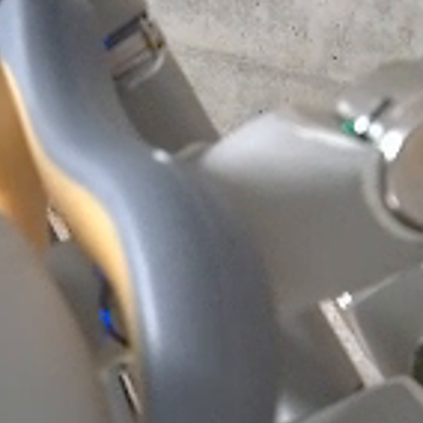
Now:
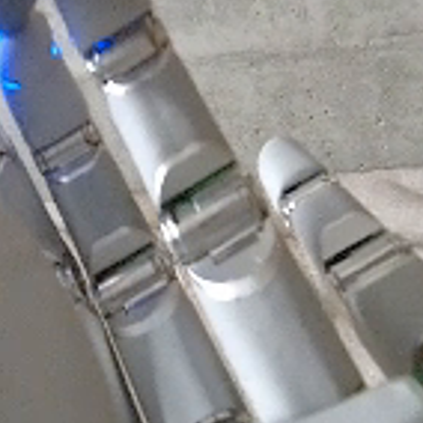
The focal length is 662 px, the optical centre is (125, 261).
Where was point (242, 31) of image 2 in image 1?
[239, 33]
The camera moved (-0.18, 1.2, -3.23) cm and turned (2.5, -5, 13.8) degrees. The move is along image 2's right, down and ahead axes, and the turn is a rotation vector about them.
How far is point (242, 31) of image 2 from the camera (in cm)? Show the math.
Match in image 1: (239, 33)
Lens distortion: small, but non-square pixels can throw off triangulation
Depth ≈ 78.5 cm
